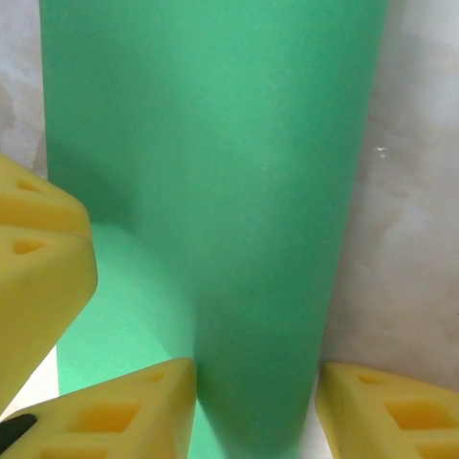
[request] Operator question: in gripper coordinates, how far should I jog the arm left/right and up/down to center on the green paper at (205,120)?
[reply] 1.2 cm to the left / 5.9 cm up.
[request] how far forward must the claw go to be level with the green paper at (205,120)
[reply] 1.3 cm.
